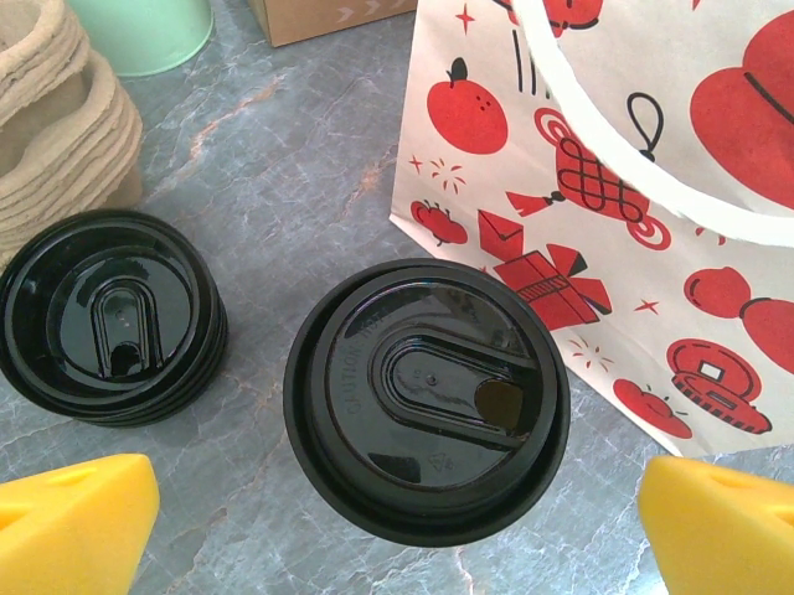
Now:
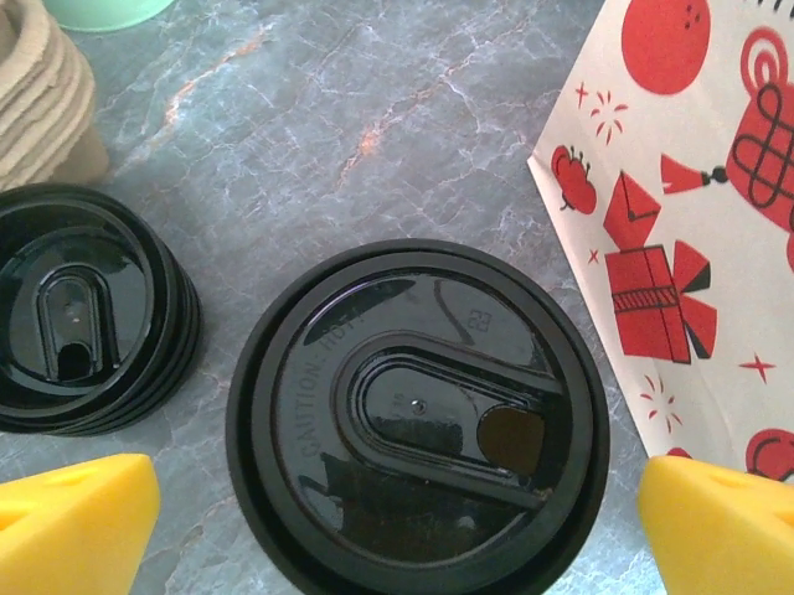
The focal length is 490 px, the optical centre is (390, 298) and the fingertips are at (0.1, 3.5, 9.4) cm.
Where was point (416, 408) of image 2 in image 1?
[430, 380]
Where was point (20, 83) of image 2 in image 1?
[91, 127]
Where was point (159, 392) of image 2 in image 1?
[193, 390]
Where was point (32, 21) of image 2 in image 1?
[101, 77]
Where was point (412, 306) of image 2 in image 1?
[424, 308]
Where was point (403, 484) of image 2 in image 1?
[424, 432]
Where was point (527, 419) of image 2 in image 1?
[510, 390]
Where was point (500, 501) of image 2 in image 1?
[492, 443]
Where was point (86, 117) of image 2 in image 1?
[135, 153]
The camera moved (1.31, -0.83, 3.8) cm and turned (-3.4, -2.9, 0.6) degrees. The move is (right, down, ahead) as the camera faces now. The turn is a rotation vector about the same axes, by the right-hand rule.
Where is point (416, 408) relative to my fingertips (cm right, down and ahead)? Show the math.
Same point in image 1: (430, 380)
Lens distortion: small
Corrected for the turn = (430, 380) rotated by (3.4, 2.9, -0.6) degrees = (455, 350)
Shift in y = 350 - 408 = -58 px
Pixels from centre = 350 - 298 = 52 px
Depth = (focal length · move down - pixels from centre · move ahead) / shift = (490 · (-0.83) - 52 · 3.8) / (-58) = (-406.7 - 197.6) / (-58) = -604.3 / (-58) = 10.4 cm
Right of the camera = (x - centre x) · depth / focal length = (416 - 390) · 10.4 / 490 = 0.6 cm
Down from the camera = (y - centre y) · depth / focal length = (408 - 298) · 10.4 / 490 = 2.3 cm
Offset = (right, down, depth) - fingertips = (0.6, 2.3, 10.4) - (0.1, 3.5, 9.4) = (0.5, -1.2, 1.0) cm
Between the fingers? maybe
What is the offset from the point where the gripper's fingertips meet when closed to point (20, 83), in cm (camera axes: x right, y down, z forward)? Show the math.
Same point in image 1: (91, 127)
Lens distortion: small
Corrected for the turn = (91, 127) rotated by (3.4, 2.9, -0.6) degrees = (116, 102)
Shift in x = 116 - 20 = 96 px
Pixels from centre = 116 - 390 = -274 px
Depth = (focal length · move right - pixels from centre · move ahead) / shift = (490 · 1.31 - (-274) · 3.8) / 96 = (641.9 - (-1041.2)) / 96 = 1683.1 / 96 = 17.5 cm
Right of the camera ≈ -13.4 cm
Down from the camera ≈ -7.8 cm
Offset = (right, down, depth) - fingertips = (-13.4, -7.8, 17.5) - (0.1, 3.5, 9.4) = (-13.5, -11.3, 8.1) cm
Between the fingers? no
